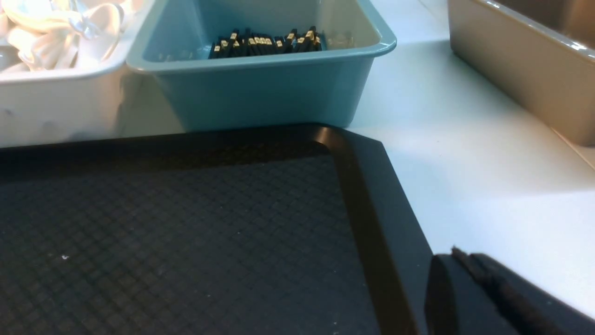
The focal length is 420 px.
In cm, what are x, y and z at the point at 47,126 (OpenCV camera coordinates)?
(-21.5, -3.8, 36.4)

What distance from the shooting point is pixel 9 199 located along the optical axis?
324 millimetres

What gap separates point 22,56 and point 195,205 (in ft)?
0.694

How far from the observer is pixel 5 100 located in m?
0.340

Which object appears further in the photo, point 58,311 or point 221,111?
point 221,111

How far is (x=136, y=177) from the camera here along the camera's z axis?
339 millimetres

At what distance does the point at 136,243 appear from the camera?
0.288m

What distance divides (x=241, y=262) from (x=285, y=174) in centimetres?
8.9

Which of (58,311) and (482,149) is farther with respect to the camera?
(482,149)

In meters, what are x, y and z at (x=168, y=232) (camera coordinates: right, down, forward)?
(-0.090, 0.042, 0.294)

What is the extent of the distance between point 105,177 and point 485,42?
0.377 m

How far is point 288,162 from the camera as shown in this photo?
0.347 meters

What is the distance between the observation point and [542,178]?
0.340 meters

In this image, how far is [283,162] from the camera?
1.140ft

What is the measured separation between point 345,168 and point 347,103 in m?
0.077

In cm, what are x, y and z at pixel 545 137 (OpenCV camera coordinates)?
(22.2, -3.1, 38.1)

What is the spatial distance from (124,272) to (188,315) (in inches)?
2.25

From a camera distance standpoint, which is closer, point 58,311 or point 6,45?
point 58,311

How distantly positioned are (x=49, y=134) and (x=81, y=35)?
0.094 m

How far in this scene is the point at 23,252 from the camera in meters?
0.284

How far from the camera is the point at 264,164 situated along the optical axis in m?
0.346
